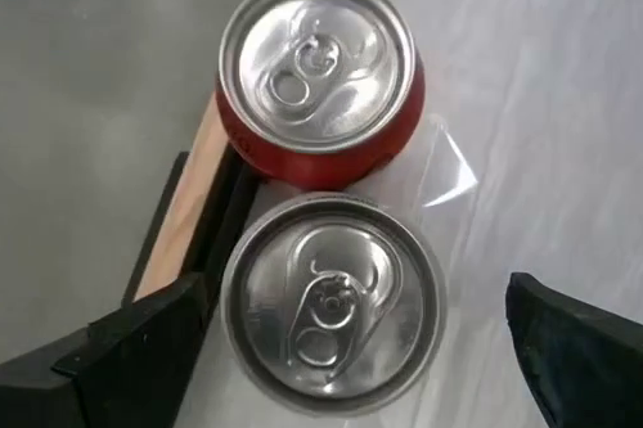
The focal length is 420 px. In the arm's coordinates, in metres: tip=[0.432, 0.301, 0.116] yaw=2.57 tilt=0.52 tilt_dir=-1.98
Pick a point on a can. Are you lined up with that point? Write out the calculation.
Can: at (332, 294)
Spot straight below the gripper: (357, 296)
Offset right in the image ≈ -0.006 m
Offset up in the image ≈ 0.001 m
Image right, in the arm's axes = (cos(yaw), sin(yaw)) = (cos(2.57), sin(2.57)) = (-0.841, 0.541)
Image up, in the arm's axes = (-sin(yaw), cos(yaw)) = (-0.541, -0.841)
Move = offset right * image right + offset up * image up = -0.006 * (-0.841, 0.541) + 0.001 * (-0.541, -0.841) = (0.005, -0.004) m
New position = tip + move = (0.432, 0.301) + (0.005, -0.004) = (0.437, 0.297) m
Length of the move = sqrt(0.005^2 + (-0.004)^2) = 0.006 m
Lined up (within 0.02 m)? 0.006 < 0.02, so yes
